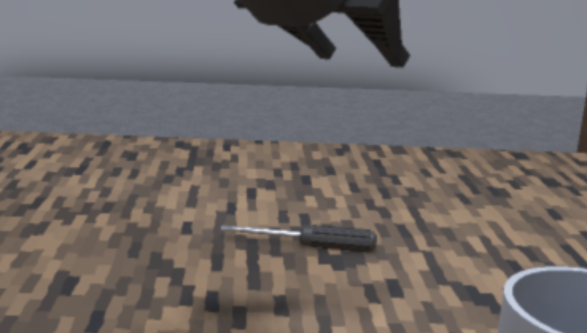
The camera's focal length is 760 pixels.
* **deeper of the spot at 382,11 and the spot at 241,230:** the spot at 241,230
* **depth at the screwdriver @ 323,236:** 62.2 cm
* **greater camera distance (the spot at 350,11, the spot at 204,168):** the spot at 204,168
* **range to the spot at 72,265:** 56.7 cm
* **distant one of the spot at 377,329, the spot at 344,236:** the spot at 344,236
